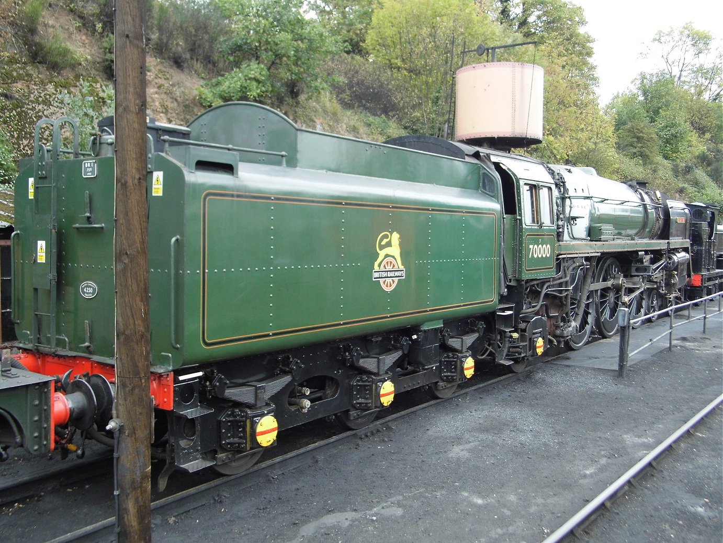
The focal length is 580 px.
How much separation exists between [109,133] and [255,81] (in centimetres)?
1079

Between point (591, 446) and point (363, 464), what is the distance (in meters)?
2.31

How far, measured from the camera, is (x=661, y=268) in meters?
12.7

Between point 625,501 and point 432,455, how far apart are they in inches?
65.5

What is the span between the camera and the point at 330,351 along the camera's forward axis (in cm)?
538

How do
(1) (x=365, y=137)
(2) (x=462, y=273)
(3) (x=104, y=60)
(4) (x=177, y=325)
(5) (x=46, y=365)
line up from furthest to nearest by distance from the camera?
(1) (x=365, y=137)
(3) (x=104, y=60)
(2) (x=462, y=273)
(5) (x=46, y=365)
(4) (x=177, y=325)

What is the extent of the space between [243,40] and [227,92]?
1.58 m

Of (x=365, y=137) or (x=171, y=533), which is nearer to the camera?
(x=171, y=533)

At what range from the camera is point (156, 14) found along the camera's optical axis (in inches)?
614

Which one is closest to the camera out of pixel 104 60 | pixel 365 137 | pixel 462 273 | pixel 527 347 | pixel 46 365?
pixel 46 365

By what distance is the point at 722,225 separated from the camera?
19859 millimetres

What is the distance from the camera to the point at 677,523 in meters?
4.29

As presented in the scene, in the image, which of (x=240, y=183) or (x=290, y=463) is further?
(x=290, y=463)

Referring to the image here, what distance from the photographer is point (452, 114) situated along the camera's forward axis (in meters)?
20.1

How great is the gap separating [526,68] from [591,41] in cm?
2948

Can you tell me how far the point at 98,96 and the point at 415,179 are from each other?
9.19 m

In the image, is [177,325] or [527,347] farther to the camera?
[527,347]

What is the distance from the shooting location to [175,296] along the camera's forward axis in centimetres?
379

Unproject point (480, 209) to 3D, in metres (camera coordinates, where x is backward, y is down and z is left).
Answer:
(-6.60, -0.70, -1.35)

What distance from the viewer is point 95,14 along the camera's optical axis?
1420cm

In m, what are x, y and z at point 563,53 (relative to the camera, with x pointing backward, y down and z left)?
(-29.20, -10.94, -10.14)

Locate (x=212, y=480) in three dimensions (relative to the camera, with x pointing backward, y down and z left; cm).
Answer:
(-470, 169, 120)

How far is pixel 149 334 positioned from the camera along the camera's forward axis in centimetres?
327
